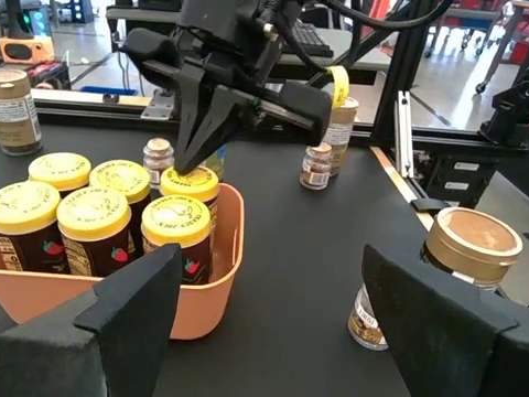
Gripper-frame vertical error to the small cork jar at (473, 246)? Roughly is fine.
6 cm down
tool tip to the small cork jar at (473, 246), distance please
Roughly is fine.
21 cm
